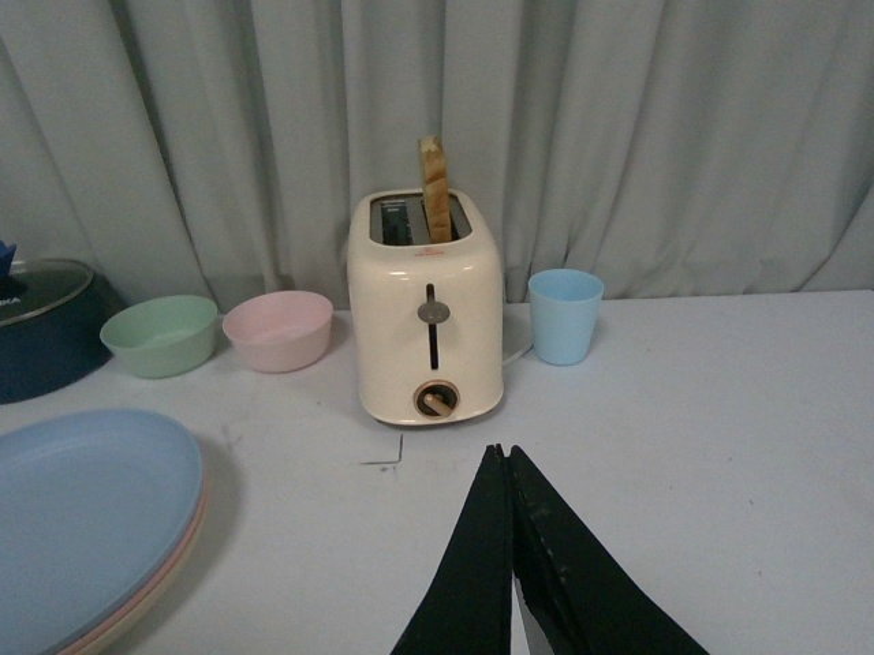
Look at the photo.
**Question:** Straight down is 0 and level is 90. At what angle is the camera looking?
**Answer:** 60 deg.

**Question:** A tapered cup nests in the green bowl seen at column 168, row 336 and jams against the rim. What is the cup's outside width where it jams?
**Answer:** 10.3 centimeters.

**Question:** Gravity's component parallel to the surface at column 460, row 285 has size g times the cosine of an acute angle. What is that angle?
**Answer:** 13 deg.

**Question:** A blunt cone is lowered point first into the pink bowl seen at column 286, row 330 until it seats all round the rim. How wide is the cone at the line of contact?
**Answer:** 10.5 centimeters.

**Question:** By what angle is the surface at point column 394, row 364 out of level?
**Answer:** 90 deg.

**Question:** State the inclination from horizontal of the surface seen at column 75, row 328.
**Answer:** 86 deg.

